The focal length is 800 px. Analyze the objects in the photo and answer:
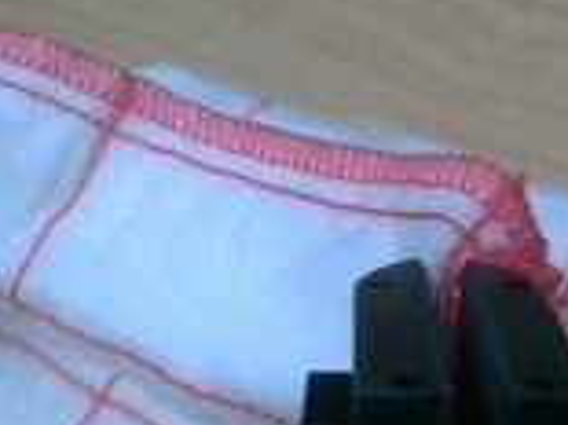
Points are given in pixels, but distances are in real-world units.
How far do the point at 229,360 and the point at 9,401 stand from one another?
80 mm

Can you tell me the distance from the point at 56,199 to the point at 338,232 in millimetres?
56

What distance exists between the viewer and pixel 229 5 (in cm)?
28.5

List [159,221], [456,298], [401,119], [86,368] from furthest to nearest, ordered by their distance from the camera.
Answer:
[401,119], [86,368], [159,221], [456,298]

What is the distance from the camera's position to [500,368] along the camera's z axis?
0.077 metres

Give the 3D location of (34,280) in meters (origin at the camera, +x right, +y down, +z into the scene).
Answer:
(-0.042, 0.012, 0.139)

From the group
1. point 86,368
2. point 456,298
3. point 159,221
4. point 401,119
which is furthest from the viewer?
point 401,119

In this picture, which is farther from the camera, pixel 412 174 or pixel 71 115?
pixel 71 115

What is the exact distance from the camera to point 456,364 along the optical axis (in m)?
0.098

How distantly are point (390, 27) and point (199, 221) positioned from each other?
0.147 meters

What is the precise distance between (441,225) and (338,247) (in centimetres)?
1.5

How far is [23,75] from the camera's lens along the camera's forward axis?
0.148m

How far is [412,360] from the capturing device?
0.259 feet

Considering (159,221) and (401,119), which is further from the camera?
(401,119)

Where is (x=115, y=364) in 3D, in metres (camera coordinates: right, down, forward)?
(-0.028, 0.026, 0.135)

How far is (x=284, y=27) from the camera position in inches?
10.52

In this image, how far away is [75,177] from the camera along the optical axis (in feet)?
0.470

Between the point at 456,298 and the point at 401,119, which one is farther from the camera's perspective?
the point at 401,119

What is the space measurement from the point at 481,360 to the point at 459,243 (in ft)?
0.080

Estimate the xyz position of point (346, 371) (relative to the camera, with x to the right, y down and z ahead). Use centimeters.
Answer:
(0.8, 2.1, 10.1)

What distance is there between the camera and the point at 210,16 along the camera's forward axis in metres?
0.283

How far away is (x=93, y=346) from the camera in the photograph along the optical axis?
133mm

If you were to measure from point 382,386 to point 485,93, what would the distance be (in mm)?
159
